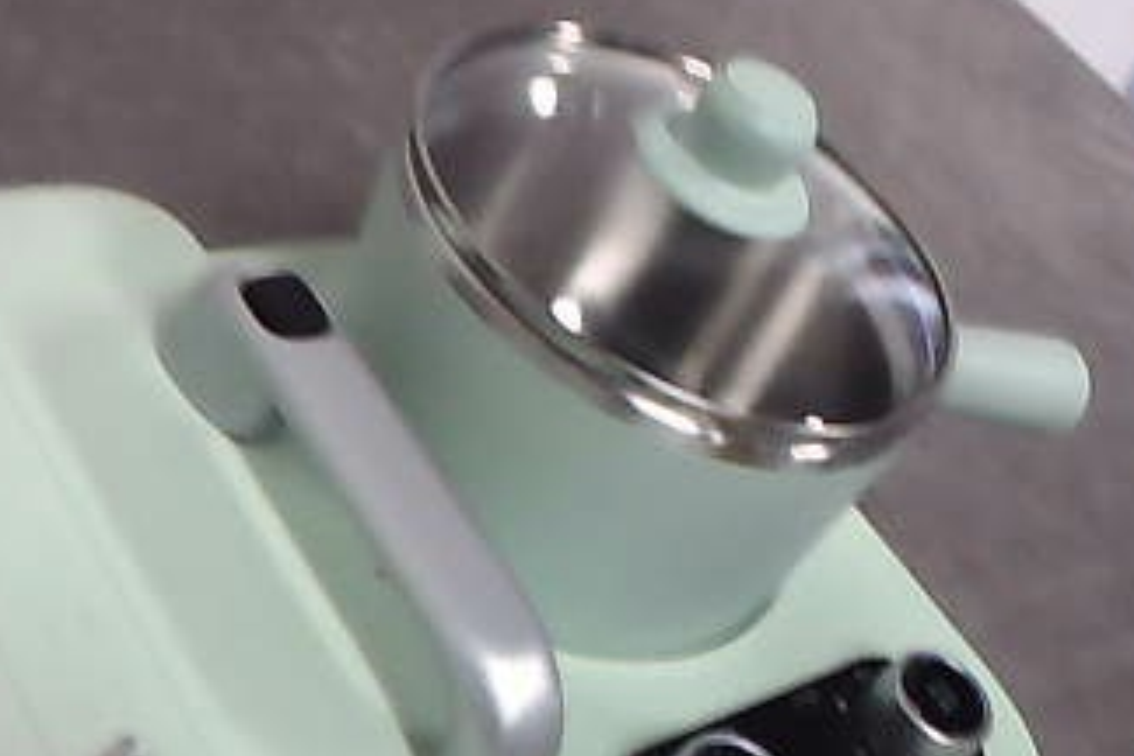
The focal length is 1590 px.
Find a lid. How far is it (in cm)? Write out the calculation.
Location: (638, 208)
Opposite edges: (448, 53), (921, 408)
Span in the image = √((921 − 448)² + (408 − 53)²) = 591 px
Actual span ≈ 15.5 cm
Distance = focal length × actual span ÷ span in the image = 1590 × 15.5 ÷ 591 = 41.7 cm
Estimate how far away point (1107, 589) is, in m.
0.643
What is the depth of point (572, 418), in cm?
36.0
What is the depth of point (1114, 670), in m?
0.607
